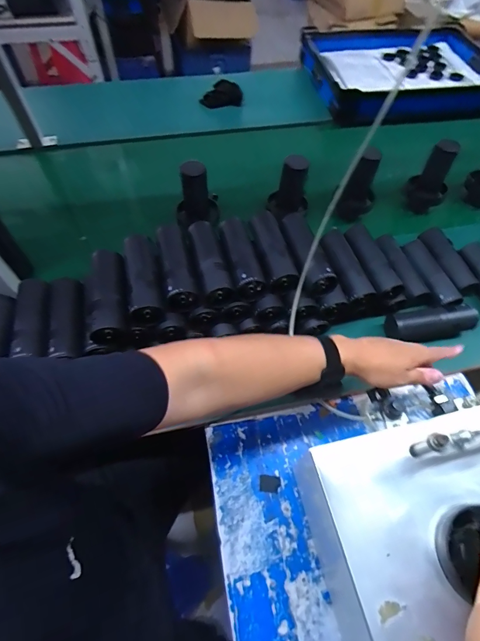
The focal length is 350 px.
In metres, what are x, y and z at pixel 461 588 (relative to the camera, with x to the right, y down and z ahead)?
(0.231, 0.280, 0.363)

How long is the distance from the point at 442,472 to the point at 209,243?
1.602ft

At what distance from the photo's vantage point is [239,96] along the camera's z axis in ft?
3.944

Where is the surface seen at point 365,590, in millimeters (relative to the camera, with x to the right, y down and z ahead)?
(134, 289, 372)

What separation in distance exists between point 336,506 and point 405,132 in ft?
3.620

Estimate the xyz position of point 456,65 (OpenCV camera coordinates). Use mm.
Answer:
(795, -934, 1272)

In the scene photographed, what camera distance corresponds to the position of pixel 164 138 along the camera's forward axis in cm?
102.2

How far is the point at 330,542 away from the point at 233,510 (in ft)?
0.510

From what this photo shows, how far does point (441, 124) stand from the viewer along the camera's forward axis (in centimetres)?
112.8

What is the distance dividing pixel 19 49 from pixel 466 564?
7.767 feet

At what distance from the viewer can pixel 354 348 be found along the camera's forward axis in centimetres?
48.2

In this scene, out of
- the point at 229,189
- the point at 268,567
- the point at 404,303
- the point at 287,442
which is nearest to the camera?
the point at 268,567

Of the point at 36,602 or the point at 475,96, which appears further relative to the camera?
the point at 475,96

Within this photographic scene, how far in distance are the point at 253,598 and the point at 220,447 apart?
21.0 cm

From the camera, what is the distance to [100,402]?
0.315 metres

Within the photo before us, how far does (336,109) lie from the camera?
1.069 metres

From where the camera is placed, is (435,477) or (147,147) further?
(147,147)

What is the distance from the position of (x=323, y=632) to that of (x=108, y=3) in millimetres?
2870

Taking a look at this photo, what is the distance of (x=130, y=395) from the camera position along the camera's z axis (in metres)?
0.331

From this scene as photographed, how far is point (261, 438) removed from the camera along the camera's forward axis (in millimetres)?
604

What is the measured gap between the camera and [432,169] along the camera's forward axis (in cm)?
83.2

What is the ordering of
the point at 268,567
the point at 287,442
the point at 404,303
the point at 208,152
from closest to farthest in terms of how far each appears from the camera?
the point at 268,567, the point at 287,442, the point at 404,303, the point at 208,152

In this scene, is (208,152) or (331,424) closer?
(331,424)
